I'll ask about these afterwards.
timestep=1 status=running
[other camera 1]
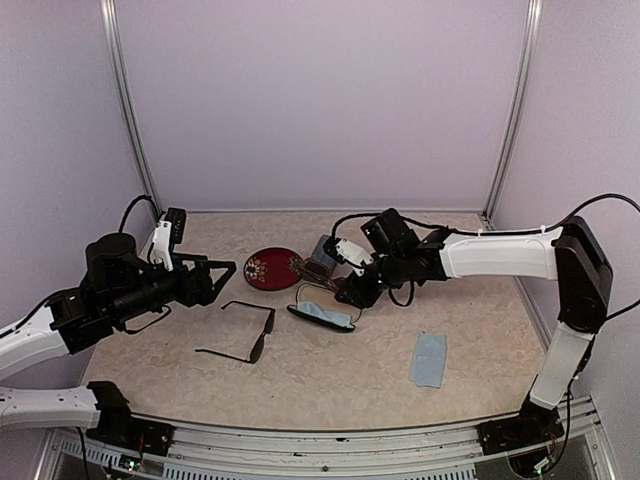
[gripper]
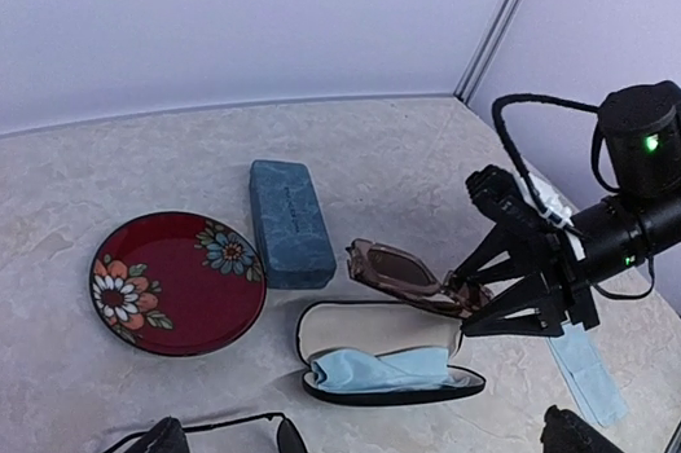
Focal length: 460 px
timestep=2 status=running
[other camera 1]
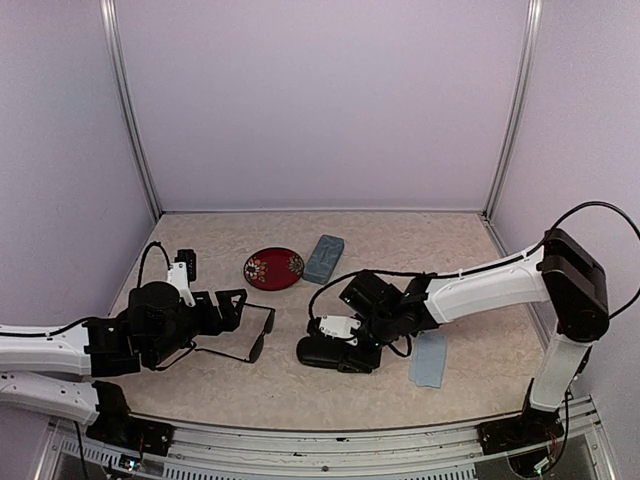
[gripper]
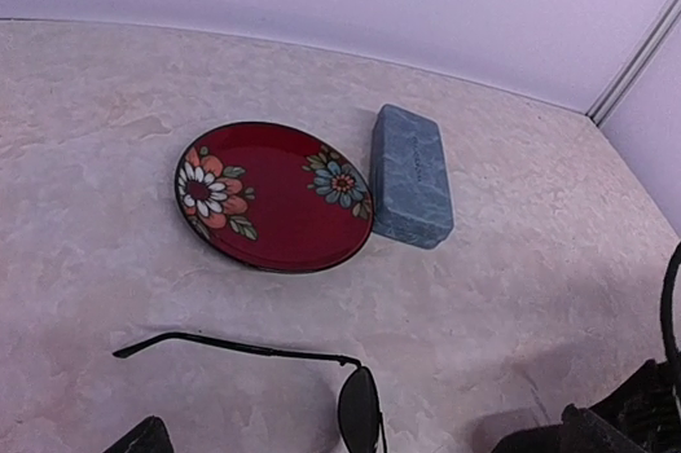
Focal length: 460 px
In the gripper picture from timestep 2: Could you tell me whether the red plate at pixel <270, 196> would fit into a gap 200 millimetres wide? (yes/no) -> yes
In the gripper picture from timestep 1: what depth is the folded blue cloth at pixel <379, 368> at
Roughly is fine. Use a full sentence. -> From where the picture was taken, the folded blue cloth at pixel <379, 368> is about 374 millimetres away.
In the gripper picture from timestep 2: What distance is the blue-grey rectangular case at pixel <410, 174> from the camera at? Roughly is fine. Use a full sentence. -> The range from the camera to the blue-grey rectangular case at pixel <410, 174> is 399 millimetres.
